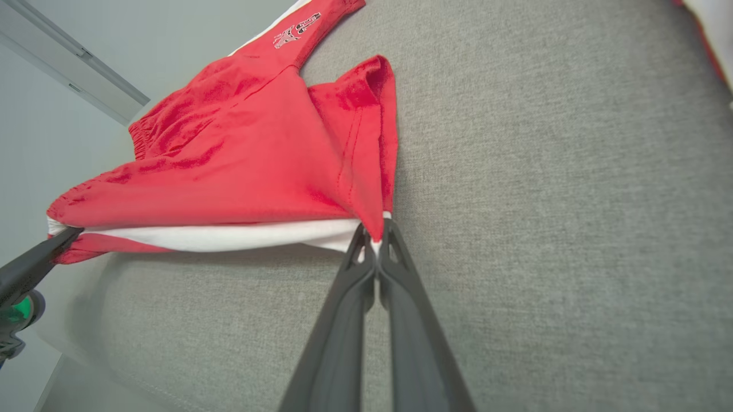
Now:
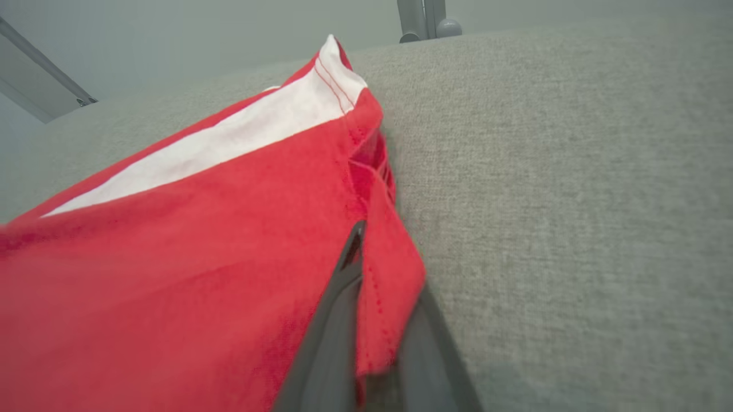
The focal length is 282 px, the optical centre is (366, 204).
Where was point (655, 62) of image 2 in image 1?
out of view
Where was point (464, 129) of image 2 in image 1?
out of view
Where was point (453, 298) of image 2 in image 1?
[356, 24]
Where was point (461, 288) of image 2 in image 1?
[359, 21]
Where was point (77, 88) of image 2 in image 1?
[139, 99]
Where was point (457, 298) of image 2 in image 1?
[357, 24]
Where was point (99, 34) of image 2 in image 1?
[155, 47]
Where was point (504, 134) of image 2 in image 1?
out of view
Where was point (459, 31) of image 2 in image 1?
out of view
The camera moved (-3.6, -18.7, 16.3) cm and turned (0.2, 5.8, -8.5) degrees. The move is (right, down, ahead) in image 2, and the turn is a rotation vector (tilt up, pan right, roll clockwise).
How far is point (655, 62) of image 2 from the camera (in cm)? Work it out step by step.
In image 1: out of view, so can't triangulate
Depth ≈ 12.0 cm
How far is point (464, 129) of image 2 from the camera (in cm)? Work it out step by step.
In image 1: out of view, so can't triangulate
Depth ≈ 12.2 cm
